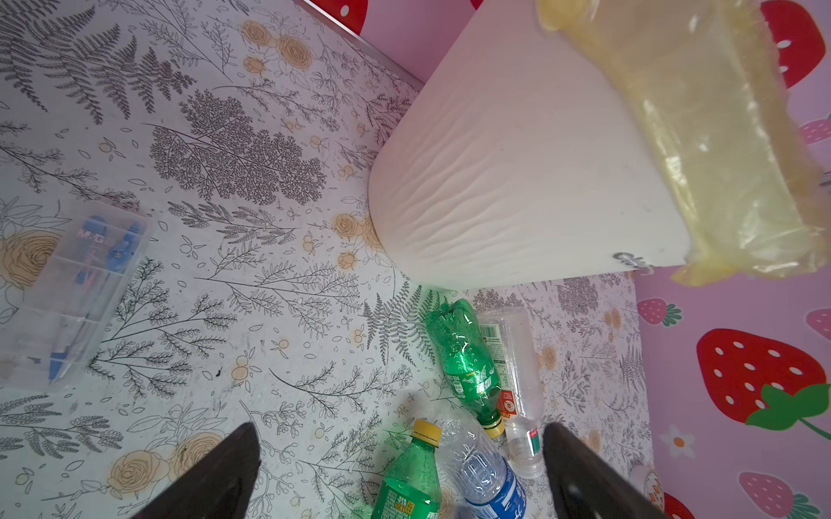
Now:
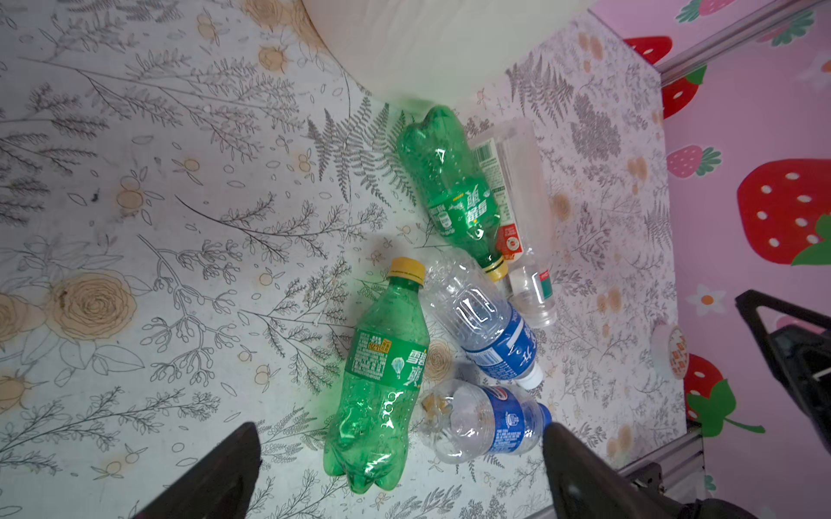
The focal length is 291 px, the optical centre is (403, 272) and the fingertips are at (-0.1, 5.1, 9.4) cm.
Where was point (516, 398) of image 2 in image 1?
out of view
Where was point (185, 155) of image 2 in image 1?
[281, 336]
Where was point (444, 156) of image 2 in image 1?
[462, 343]
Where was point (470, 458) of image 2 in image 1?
out of view
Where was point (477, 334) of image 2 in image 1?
[478, 492]
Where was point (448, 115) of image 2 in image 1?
[466, 309]
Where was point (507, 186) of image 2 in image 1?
[507, 360]
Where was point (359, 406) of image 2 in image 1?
out of view
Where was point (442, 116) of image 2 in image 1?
[462, 310]
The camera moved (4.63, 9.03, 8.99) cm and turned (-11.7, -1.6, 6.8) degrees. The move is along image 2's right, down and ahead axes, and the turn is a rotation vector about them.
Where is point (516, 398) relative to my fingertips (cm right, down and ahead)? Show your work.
Match in image 1: out of view, so can't triangulate
Depth ≈ 28.6 cm
Right of the camera ≈ 11.2 cm
Down from the camera ≈ 11.6 cm
Offset = (right, down, depth) − fingertips = (11.2, 11.6, 28.6) − (-0.1, 5.1, 9.4) = (11.3, 6.5, 19.2) cm
Is that point where the fingertips would close? no
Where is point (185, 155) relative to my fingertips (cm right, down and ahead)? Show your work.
Match in image 1: (281, 336)
Lens distortion: small, but non-square pixels can throw off triangulation
Depth ≈ 20.6 cm
Right of the camera ≈ -15.4 cm
Down from the camera ≈ -7.8 cm
Offset = (right, down, depth) − fingertips = (-15.4, -7.8, 20.6) − (-0.1, 5.1, 9.4) = (-15.3, -12.9, 11.2) cm
Is that point where the fingertips would close? no
